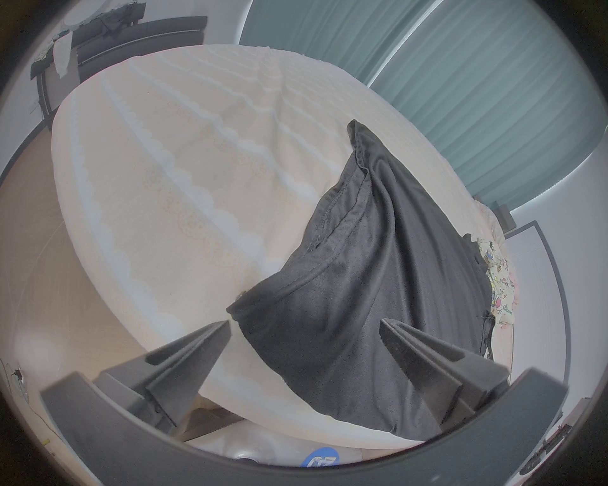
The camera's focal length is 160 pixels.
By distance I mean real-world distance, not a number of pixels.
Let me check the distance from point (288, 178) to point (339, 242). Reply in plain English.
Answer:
About 80mm apart.
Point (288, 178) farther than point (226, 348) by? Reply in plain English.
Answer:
Roughly 70mm.
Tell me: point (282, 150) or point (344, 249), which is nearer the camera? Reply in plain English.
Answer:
It's point (344, 249).
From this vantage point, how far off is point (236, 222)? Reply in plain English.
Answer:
The camera is 118mm from point (236, 222).
